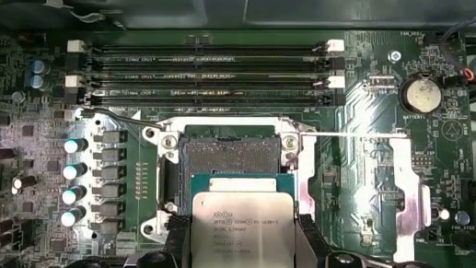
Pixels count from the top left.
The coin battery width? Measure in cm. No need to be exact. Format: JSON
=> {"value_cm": 2}
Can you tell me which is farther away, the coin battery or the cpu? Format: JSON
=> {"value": "coin battery"}
